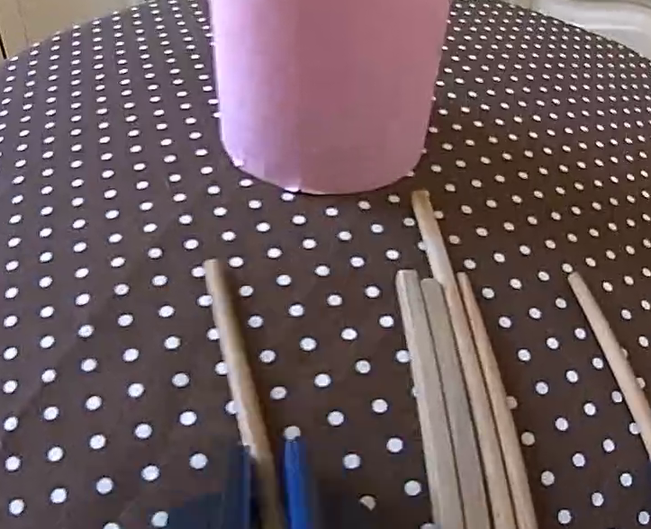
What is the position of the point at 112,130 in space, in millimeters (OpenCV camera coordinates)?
(-86, -56, 211)

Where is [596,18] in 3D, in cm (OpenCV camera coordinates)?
(29.4, -26.6, 50.1)

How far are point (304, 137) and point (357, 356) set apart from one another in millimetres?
72

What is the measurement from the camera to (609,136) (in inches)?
9.53

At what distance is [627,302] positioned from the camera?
0.17 metres

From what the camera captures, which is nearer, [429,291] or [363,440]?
[363,440]

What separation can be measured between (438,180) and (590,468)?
0.377ft

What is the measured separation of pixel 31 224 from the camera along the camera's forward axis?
173 mm

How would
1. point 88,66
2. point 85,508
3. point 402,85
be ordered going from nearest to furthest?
point 85,508, point 402,85, point 88,66

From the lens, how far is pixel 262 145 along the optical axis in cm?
18.3

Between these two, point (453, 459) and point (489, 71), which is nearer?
point (453, 459)

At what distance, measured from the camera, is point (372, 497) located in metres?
0.13

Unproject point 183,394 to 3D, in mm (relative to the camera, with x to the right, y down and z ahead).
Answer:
(-37, 34, 139)

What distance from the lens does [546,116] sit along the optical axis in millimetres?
244

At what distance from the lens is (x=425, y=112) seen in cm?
18.9

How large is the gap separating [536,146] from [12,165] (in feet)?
0.71

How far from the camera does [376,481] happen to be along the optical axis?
5.06 inches

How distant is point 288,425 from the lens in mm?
136

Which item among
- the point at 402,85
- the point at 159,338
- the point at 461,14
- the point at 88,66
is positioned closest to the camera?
the point at 159,338

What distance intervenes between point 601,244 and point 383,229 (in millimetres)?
86

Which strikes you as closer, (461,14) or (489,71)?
(489,71)

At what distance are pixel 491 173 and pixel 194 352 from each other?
133 millimetres

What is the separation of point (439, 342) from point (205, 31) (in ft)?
0.72
